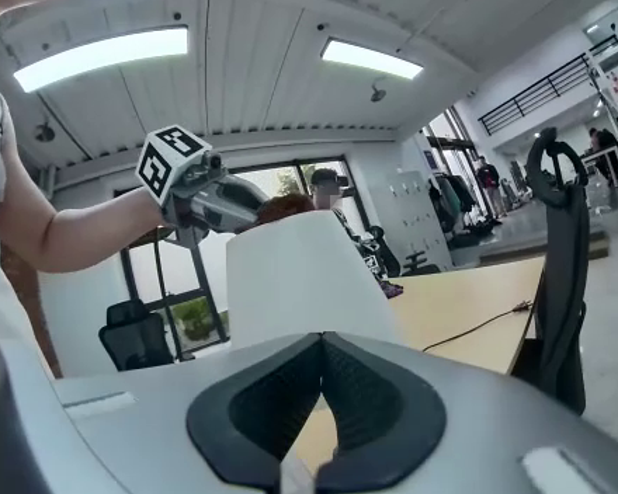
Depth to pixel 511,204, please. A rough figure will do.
Looks like 15 feet.

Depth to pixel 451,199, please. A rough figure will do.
Looks like 11 feet.

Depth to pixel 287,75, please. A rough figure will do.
Looks like 6 feet.

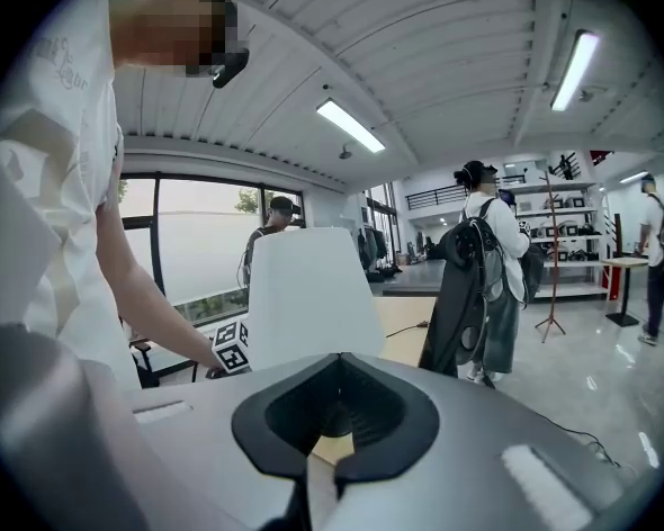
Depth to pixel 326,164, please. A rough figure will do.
Looks like 10 feet.

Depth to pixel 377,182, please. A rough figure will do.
Looks like 12 feet.

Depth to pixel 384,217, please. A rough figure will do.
Looks like 18 feet.

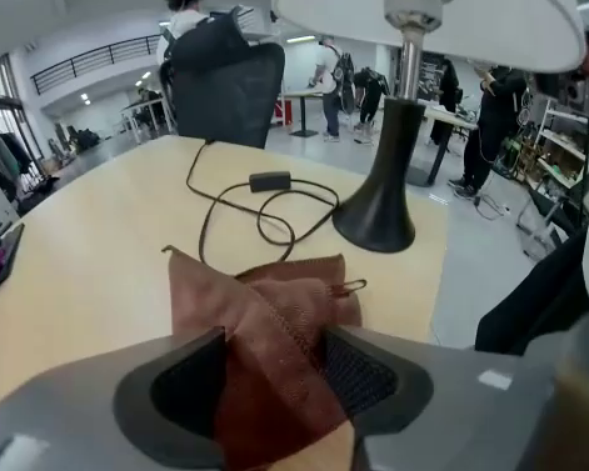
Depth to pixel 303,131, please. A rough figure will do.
Looks like 11 feet.

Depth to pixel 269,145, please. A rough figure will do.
Looks like 9 feet.

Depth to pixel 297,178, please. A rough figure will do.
Looks like 1 foot.

